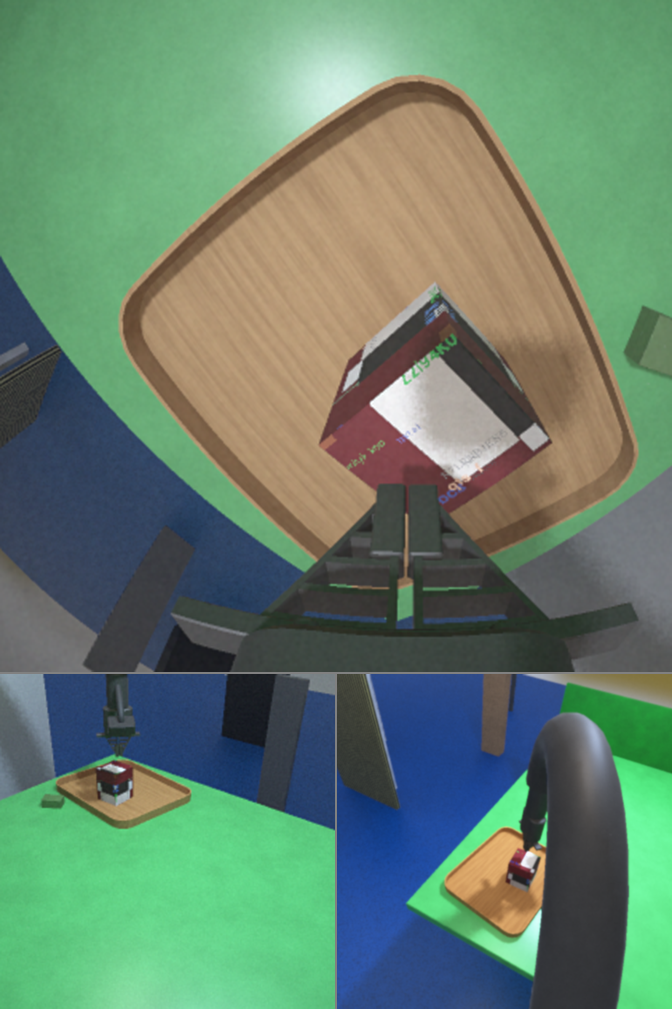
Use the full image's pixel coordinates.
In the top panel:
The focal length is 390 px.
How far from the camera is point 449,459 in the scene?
0.13 m

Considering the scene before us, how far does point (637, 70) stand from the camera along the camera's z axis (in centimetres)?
12.9

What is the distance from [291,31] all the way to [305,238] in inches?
4.61

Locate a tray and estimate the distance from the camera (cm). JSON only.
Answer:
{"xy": [341, 278], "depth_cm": 19.9}

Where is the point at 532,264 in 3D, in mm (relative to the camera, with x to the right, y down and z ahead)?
(100, -38, 178)

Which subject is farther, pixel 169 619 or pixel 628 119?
pixel 169 619

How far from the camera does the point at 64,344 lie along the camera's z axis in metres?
0.26

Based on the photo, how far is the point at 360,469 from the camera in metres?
0.14

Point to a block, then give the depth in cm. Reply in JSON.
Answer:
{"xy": [665, 344], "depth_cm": 15.9}

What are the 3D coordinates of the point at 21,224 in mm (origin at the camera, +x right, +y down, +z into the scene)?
(-256, -86, 231)

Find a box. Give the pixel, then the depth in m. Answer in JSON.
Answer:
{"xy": [431, 407], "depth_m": 0.125}

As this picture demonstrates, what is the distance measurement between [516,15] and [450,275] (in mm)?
151

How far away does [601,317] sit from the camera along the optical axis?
18.1cm

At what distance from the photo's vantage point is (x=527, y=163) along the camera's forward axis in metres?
0.16

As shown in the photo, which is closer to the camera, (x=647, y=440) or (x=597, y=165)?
(x=597, y=165)

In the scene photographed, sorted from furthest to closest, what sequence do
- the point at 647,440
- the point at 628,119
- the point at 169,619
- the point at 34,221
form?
the point at 169,619
the point at 34,221
the point at 647,440
the point at 628,119

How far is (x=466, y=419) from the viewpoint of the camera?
12.4 cm

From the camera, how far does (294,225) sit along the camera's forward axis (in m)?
0.19

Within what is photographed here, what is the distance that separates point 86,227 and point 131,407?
5.20 inches

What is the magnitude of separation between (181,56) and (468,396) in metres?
0.24
